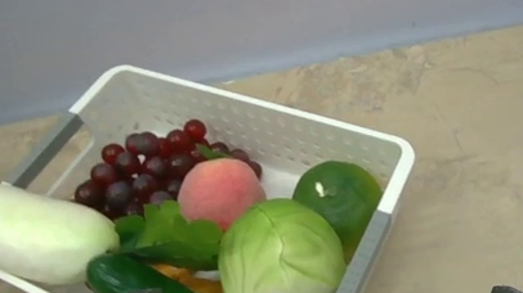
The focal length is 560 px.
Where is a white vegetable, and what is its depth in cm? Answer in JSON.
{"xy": [26, 230], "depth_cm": 37.6}
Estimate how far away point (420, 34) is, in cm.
60.9
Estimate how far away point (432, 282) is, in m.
0.434
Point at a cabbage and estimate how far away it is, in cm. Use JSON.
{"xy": [280, 271], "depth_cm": 34.5}
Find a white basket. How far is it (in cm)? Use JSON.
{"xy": [370, 239], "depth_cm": 36.8}
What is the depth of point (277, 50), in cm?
60.7
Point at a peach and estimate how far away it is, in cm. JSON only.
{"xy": [220, 192], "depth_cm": 42.5}
